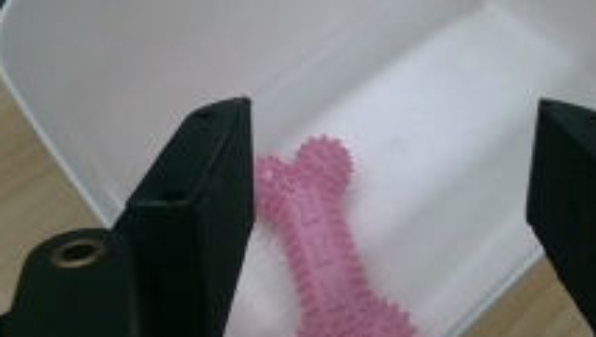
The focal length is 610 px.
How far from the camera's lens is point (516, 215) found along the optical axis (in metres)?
0.31

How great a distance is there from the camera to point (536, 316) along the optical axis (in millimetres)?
288

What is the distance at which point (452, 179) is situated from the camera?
0.32m

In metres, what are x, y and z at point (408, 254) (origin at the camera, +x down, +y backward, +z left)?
(0.042, -0.302, -0.055)

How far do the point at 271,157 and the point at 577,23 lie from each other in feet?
0.62

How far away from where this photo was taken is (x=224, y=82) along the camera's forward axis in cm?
32.0

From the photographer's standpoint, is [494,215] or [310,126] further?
[310,126]

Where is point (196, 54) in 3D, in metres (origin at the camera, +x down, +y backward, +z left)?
(-0.055, -0.292, 0.049)

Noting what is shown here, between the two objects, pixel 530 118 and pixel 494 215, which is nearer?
pixel 494 215

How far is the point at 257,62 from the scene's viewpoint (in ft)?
1.08

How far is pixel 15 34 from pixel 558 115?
17.7 centimetres

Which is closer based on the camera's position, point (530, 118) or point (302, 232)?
point (302, 232)

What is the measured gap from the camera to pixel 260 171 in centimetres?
29.8

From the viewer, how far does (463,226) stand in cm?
30.6

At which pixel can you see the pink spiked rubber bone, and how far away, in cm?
(335, 282), 27.4 cm

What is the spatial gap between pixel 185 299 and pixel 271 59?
0.885 ft

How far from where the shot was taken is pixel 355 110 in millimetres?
340

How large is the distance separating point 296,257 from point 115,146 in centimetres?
9.6
